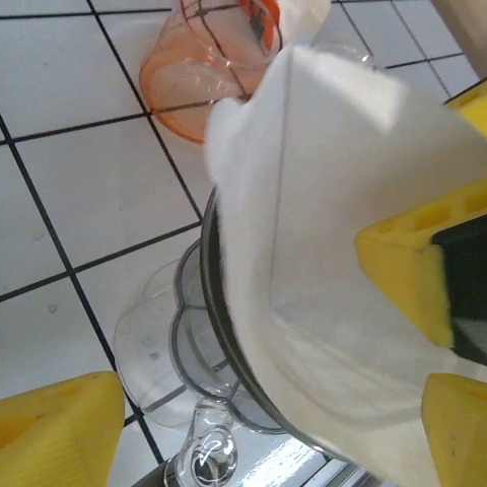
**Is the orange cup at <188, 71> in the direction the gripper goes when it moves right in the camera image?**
no

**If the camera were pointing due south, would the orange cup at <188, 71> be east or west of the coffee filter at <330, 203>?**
east

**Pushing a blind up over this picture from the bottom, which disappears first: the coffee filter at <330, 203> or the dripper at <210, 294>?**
the dripper

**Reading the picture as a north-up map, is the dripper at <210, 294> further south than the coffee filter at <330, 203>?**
yes

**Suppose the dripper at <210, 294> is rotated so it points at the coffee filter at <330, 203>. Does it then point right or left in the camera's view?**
right

